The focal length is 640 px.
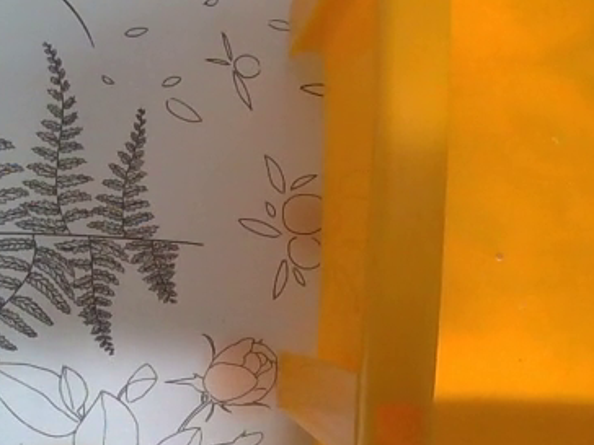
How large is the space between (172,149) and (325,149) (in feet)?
0.131

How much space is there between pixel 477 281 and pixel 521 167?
0.035 meters

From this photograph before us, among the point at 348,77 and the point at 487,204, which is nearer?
the point at 348,77

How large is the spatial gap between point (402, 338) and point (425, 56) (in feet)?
0.133

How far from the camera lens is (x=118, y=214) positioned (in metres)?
0.158

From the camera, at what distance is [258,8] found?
0.573 feet

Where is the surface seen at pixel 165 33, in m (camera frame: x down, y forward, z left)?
(-0.049, 0.168, 0.034)

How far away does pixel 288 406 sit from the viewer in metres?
0.154

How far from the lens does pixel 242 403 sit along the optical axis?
15.7 cm

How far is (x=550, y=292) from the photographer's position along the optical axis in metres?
0.177

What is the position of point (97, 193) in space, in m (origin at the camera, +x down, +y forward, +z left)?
(-0.007, 0.158, 0.050)

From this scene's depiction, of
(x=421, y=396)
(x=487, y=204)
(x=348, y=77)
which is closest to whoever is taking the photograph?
(x=421, y=396)

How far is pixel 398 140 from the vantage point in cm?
9.2

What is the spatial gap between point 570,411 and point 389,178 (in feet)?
0.385

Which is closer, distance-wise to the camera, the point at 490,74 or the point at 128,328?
the point at 128,328

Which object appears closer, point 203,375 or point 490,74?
point 203,375

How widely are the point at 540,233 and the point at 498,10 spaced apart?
64 mm

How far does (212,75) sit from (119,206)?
4.2cm

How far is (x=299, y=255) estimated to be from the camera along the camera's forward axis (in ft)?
0.545

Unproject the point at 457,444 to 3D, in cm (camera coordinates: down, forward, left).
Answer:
(5.8, 16.4, -4.2)

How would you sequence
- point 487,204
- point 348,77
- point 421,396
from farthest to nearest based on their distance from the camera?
point 487,204, point 348,77, point 421,396

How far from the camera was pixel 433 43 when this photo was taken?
0.095 m

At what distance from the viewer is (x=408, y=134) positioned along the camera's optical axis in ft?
0.303
